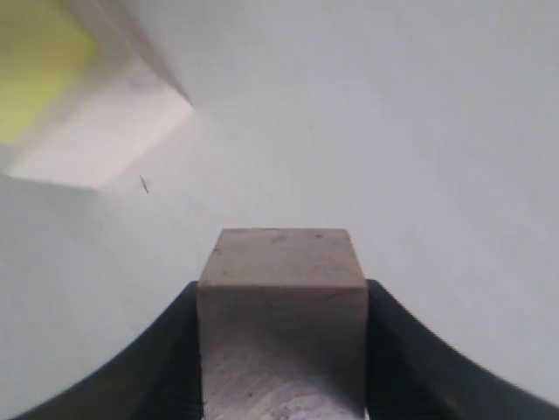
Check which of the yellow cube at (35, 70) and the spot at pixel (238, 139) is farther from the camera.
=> the spot at pixel (238, 139)
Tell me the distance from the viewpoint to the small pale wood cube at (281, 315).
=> approximately 9.4 cm
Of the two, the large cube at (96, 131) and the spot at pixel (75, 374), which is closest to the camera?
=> the large cube at (96, 131)
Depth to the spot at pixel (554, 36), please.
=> approximately 25.2 cm
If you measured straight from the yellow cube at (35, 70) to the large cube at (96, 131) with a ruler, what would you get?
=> approximately 5.1 cm
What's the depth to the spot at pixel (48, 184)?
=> approximately 28.9 cm
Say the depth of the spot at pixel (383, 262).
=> approximately 26.0 cm
